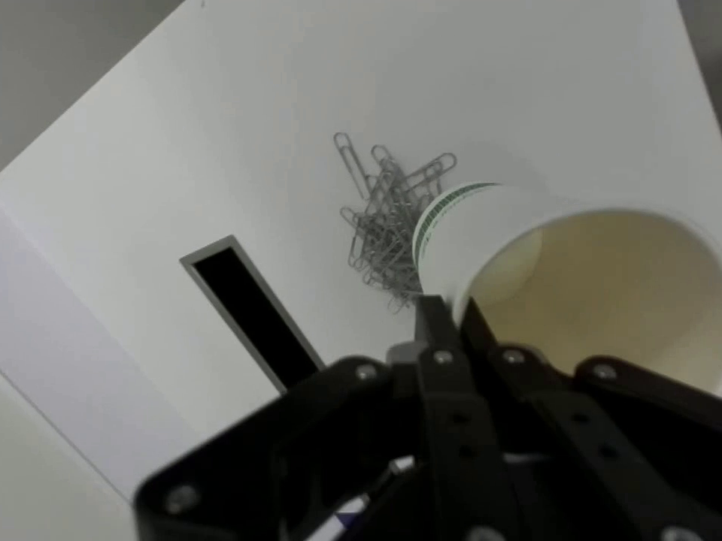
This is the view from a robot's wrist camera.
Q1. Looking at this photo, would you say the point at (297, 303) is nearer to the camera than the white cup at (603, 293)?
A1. no

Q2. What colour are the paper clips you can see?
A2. Silver-grey

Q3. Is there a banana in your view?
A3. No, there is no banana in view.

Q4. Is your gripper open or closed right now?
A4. It is nearly closed, gripping the rim of a cup.

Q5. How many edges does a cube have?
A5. Twelve edges

